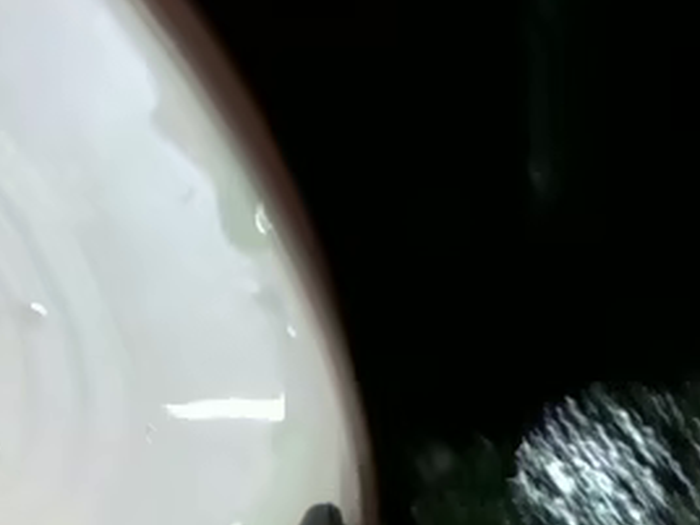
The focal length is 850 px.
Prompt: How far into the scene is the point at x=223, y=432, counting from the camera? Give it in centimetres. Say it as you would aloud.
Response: twelve centimetres

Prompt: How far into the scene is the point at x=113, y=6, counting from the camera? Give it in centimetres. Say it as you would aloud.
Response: ten centimetres

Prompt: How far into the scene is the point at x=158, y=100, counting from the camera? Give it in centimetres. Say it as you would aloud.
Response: ten centimetres

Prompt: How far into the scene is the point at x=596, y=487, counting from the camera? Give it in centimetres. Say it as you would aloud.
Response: ten centimetres

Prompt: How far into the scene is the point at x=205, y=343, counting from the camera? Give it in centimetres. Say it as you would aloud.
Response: eleven centimetres

